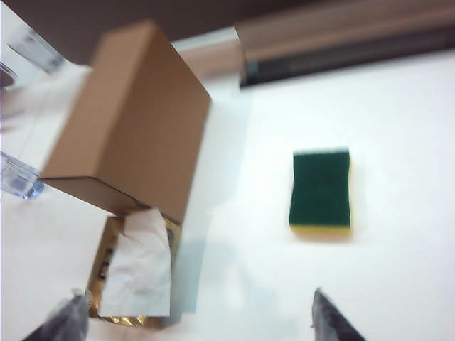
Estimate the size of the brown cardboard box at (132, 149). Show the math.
Actual size: about 24.5 cm
Edges: (106, 209), (176, 52)
Size in pixels = sqrt((176 - 106)^2 + (209 - 52)^2) = 172 px
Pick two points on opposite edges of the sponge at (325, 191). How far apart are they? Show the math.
Actual size: about 6.4 cm
Edges: (293, 191), (348, 191)
Size in pixels = 348 - 293 = 55 px
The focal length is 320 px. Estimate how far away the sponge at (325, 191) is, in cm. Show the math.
Depth = focal length * actual size / size in pixels = 320 * 6.4 / 55 = 37.2 cm
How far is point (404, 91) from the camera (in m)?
0.445
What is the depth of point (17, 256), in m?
0.587
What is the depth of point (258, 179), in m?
0.463
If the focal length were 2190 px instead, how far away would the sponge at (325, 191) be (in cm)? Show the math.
Depth = focal length * actual size / size in pixels = 2190 * 6.4 / 55 = 254.8 cm
